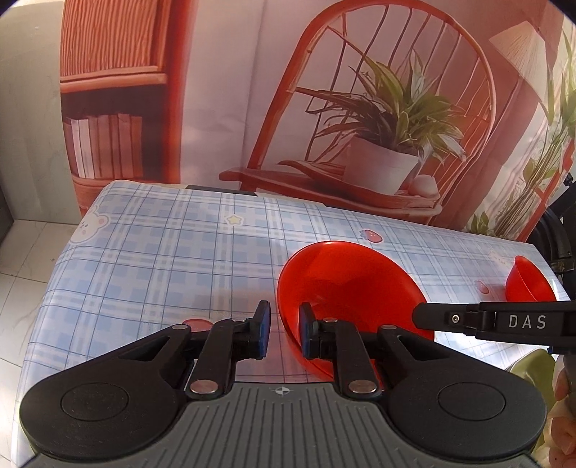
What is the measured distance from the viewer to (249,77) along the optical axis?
29.1 cm

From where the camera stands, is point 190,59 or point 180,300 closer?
point 180,300

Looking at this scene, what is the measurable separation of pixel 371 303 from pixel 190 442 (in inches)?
7.13

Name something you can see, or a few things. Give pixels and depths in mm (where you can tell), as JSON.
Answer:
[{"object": "tiled floor", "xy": [21, 259]}, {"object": "smaller red bowl", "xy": [527, 283]}, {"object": "large red bowl", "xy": [353, 284], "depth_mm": 202}]

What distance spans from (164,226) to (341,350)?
211 mm

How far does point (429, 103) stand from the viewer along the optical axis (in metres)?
0.33

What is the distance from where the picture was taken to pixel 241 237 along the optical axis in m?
0.25

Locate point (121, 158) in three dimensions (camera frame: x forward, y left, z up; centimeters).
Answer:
(32.6, 23.2, 12.1)

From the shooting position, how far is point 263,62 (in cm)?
27.7

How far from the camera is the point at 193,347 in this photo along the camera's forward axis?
0.277ft

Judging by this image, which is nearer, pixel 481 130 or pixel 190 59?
pixel 190 59

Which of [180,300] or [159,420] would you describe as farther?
[180,300]

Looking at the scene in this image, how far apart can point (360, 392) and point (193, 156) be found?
0.37 m

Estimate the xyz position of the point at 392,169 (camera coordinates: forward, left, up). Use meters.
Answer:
(0.409, -0.180, 0.120)

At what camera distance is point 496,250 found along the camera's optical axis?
1.249 ft

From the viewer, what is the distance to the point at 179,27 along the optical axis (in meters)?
0.22

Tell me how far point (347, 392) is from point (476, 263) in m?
0.38

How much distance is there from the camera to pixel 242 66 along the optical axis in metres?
0.28
